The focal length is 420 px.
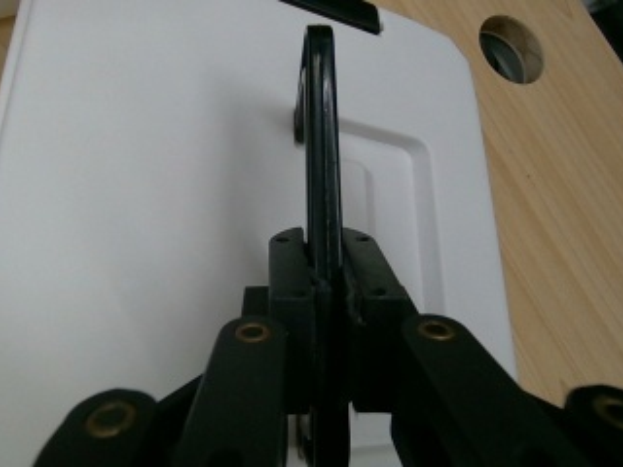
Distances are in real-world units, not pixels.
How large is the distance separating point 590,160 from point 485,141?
3.00 inches

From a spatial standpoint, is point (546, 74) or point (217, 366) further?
point (546, 74)

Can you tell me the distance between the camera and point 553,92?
0.894 feet

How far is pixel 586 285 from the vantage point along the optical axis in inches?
9.61

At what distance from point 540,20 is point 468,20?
5.8 cm

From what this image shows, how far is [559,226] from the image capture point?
0.248 meters

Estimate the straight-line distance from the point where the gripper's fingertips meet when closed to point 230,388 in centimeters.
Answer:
5.8

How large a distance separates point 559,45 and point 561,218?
0.122 metres

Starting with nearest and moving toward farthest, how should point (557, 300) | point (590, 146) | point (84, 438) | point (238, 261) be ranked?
point (84, 438)
point (238, 261)
point (557, 300)
point (590, 146)

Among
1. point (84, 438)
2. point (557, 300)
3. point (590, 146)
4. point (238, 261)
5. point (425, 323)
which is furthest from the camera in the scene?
point (590, 146)

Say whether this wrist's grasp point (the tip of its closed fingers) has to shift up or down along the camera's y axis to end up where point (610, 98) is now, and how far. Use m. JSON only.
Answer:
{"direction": "up", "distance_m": 0.095}

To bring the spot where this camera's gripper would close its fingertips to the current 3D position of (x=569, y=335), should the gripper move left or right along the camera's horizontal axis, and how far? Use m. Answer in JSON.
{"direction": "right", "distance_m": 0.135}

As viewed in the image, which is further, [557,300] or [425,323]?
[557,300]

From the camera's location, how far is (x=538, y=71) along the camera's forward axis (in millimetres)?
278

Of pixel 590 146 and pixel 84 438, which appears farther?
pixel 590 146

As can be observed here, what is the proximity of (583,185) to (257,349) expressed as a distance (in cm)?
26.2

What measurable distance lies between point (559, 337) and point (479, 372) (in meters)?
0.200

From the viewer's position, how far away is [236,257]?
0.162 metres

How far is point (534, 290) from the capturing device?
231mm

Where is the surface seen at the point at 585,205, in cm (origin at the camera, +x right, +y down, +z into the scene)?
(16.0, -1.7, 25.8)

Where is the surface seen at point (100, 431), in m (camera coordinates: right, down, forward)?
(-0.027, 0.025, 0.052)

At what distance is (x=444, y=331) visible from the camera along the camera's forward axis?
73 mm

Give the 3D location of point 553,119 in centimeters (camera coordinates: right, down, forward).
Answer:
(14.7, -6.9, 26.7)

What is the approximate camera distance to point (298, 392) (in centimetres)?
7.8

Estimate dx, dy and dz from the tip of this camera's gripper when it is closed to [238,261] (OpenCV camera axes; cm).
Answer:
(-3.0, 0.4, 4.9)

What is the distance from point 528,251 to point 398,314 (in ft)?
0.618

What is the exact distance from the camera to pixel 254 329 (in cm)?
7.2
